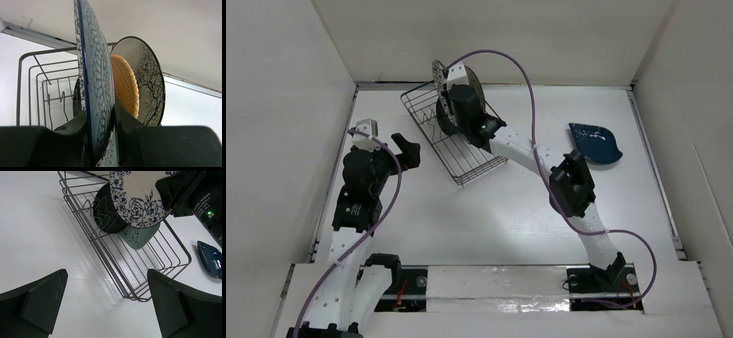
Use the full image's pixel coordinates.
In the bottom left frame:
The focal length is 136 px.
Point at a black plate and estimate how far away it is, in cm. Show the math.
Pixel: (106, 218)
Edge pixels: (97, 192), (116, 233)
Span in pixels = sqrt((116 - 97)^2 + (233 - 192)^2) = 45 px
True span: about 14.0 cm
Distance = focal length * true span / span in pixels = 136 * 14.0 / 45 = 42.3 cm
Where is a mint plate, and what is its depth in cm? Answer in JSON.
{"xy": [140, 237], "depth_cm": 39.9}
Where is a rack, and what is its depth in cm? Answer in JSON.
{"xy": [138, 275], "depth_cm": 44.4}
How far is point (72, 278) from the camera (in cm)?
36.0
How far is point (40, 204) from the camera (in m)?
0.404
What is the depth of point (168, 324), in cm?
9.7
